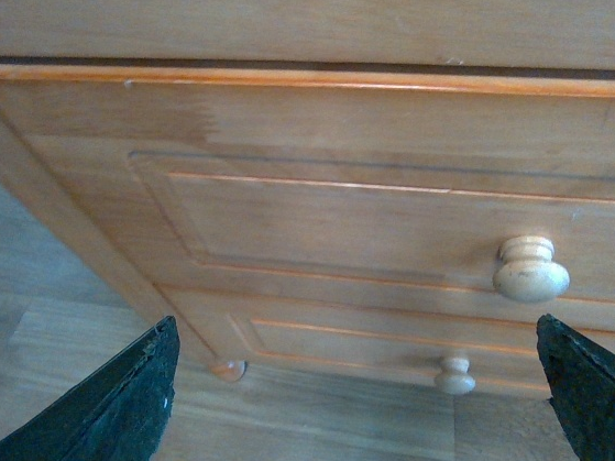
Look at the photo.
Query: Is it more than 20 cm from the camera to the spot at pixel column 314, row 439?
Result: yep
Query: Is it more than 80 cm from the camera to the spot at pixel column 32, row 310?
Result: nope
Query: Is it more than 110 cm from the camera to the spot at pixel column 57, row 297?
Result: nope
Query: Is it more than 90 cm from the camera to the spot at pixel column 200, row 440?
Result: nope
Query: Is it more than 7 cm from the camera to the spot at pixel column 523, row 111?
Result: yep
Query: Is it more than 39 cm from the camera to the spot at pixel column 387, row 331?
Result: nope
